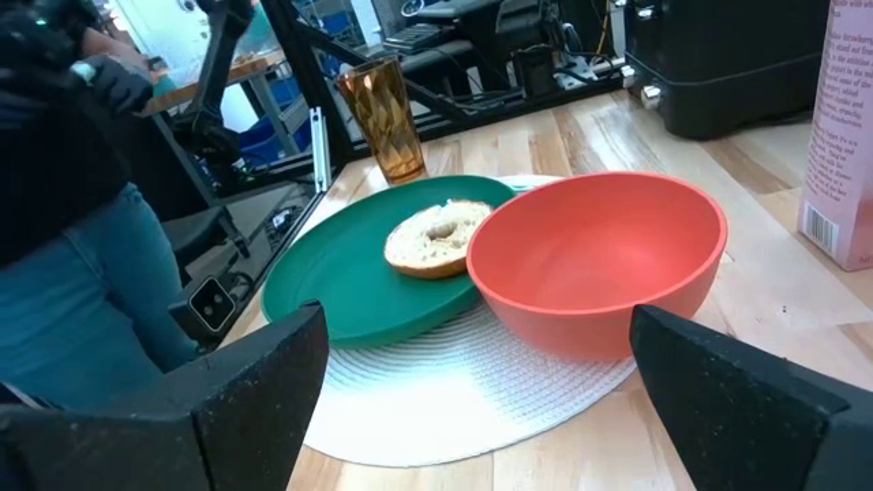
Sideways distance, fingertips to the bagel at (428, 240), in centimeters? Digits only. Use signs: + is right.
-2.1
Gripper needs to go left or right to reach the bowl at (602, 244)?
right
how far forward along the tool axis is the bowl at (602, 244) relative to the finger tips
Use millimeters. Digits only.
216
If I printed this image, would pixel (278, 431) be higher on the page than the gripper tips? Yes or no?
No
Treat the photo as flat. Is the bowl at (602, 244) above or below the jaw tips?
Above
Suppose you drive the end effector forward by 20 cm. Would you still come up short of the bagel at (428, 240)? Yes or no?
Yes
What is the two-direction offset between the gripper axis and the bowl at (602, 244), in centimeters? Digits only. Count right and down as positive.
[11.1, 5.8]
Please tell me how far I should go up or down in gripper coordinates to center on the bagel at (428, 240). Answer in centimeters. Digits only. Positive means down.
8.1
